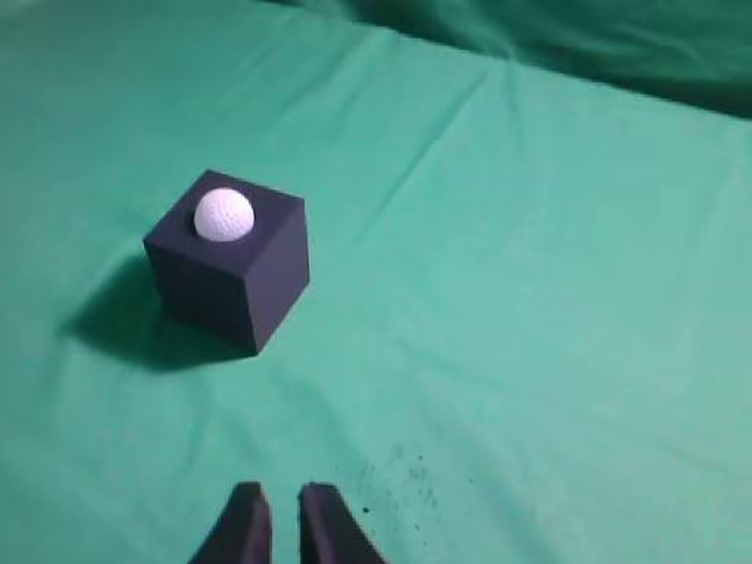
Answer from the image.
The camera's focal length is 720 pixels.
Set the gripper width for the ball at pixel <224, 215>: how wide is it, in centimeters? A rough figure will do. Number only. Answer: 4
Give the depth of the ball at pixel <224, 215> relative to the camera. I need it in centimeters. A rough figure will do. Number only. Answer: 47
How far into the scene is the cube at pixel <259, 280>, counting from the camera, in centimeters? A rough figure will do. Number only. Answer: 47
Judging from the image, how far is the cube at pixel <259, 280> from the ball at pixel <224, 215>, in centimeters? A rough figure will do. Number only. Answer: 5
